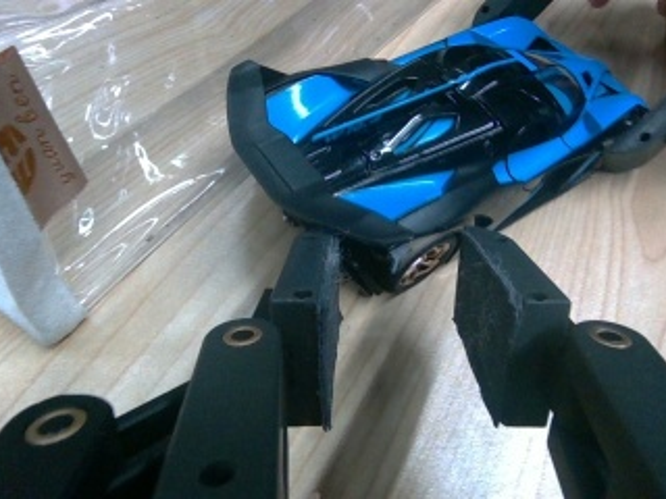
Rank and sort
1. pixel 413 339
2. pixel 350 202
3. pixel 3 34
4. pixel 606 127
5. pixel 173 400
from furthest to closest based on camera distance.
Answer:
pixel 3 34, pixel 606 127, pixel 413 339, pixel 350 202, pixel 173 400

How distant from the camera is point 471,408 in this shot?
10.9cm

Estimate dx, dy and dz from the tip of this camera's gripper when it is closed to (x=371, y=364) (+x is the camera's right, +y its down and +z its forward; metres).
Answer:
(-0.006, 0.021, 0.000)

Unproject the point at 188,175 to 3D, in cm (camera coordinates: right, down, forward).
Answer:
(-4.4, -2.3, 14.2)

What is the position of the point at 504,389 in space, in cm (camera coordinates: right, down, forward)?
(2.8, 2.3, 7.2)

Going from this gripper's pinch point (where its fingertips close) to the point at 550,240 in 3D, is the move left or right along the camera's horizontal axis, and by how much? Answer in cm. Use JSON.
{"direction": "right", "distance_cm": 5.3}

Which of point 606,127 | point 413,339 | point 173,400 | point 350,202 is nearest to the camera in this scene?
point 173,400

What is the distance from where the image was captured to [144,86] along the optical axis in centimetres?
16.2

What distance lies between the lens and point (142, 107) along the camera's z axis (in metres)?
0.16

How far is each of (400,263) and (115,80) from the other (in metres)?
0.13

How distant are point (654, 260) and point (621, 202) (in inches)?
0.95

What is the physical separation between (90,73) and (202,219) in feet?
0.25

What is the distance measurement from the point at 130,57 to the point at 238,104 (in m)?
0.09

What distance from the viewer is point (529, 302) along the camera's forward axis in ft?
0.21

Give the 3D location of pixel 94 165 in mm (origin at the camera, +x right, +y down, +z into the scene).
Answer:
(-72, -26, 140)

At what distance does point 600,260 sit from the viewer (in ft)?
0.45

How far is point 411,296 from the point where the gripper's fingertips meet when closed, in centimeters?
1.4

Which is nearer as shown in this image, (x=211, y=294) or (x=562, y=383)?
(x=562, y=383)

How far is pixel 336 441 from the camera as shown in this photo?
0.10 meters

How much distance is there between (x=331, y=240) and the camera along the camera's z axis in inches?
3.57

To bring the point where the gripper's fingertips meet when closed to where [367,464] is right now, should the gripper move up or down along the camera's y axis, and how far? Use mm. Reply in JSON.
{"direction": "down", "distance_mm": 40}

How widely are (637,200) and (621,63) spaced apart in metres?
0.09

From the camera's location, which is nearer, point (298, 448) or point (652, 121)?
point (298, 448)

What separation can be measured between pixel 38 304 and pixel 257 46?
128mm

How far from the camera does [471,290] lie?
8.7cm

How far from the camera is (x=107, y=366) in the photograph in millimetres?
108

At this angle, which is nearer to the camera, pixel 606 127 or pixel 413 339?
pixel 413 339
